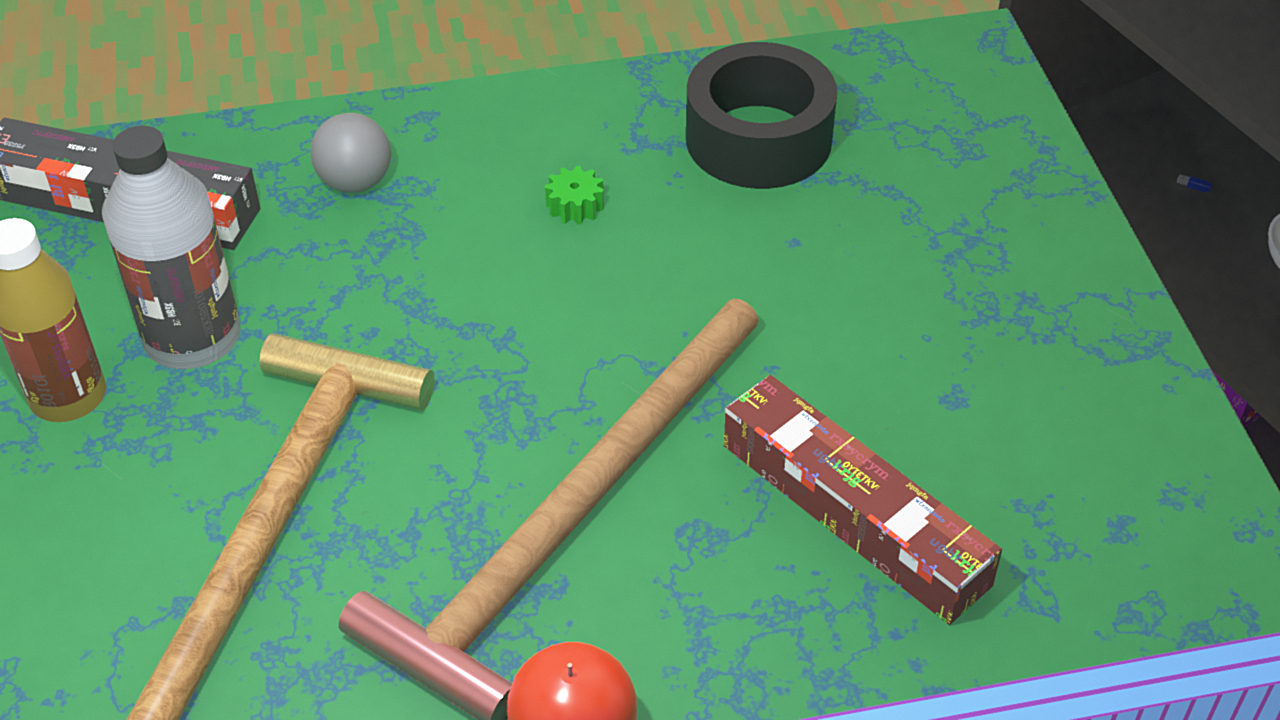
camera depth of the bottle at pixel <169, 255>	108.0 centimetres.
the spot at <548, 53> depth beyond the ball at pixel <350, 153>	145.1 centimetres.
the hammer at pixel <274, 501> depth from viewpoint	105.1 centimetres.
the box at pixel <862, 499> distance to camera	103.2 centimetres.
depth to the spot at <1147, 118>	210.6 centimetres.
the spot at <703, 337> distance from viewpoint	113.8 centimetres.
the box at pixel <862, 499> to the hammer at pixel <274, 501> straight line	34.9 centimetres.
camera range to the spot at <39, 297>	105.1 centimetres.
